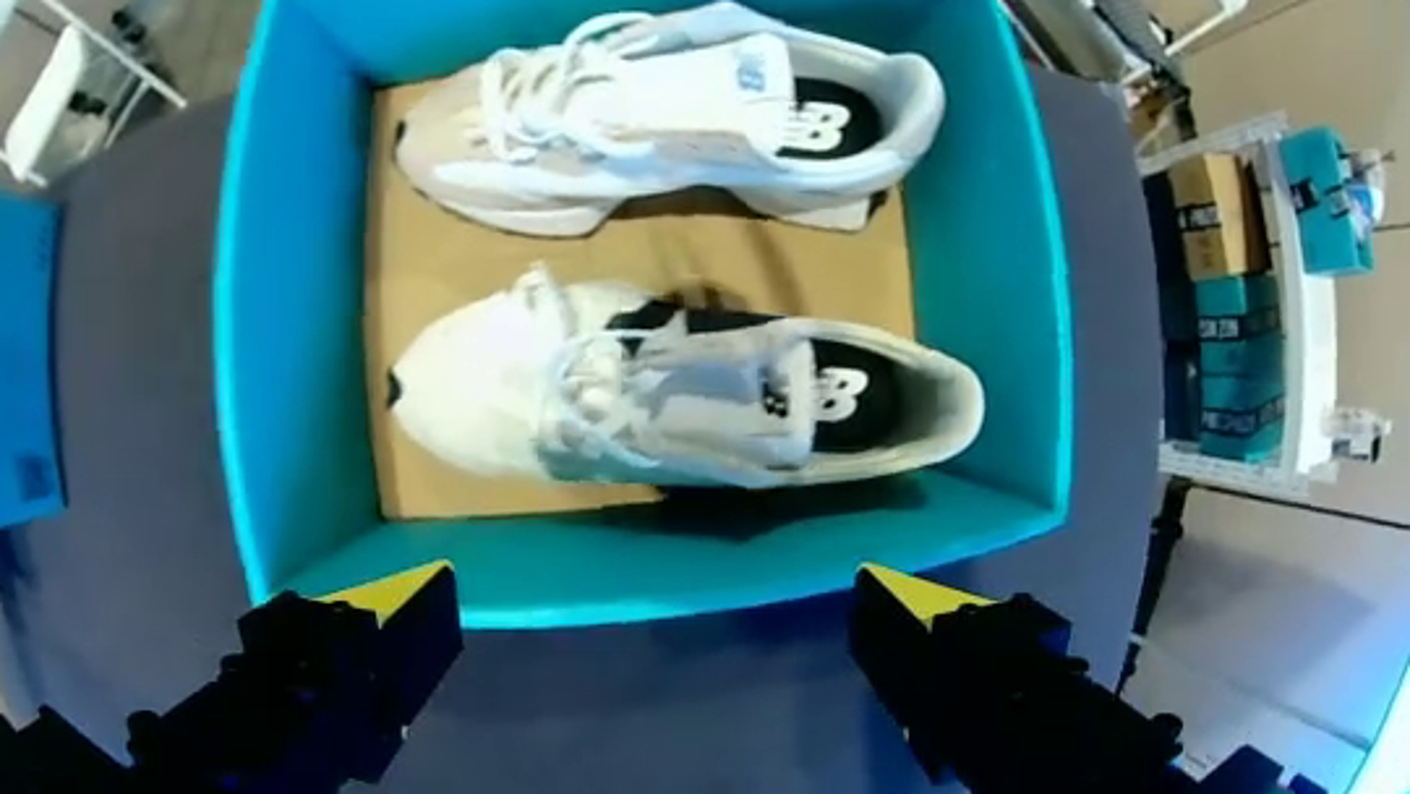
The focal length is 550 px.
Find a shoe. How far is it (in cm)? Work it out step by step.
Position in the image: (583, 382)
Edges: (679, 484), (693, 309)
Span in pixels = sqrt((693 - 679)^2 + (484 - 309)^2) = 176 px
Actual span: about 8.0 cm
Depth = focal length * actual span / span in pixels = 550 * 8.0 / 176 = 25.0 cm
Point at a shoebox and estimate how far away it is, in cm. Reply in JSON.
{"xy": [403, 11], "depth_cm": 22.7}
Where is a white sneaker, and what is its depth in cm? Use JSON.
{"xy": [716, 95], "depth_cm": 22.2}
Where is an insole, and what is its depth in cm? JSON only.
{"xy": [834, 121], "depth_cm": 28.2}
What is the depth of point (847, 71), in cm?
25.4
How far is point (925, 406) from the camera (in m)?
0.252
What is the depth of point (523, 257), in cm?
31.6
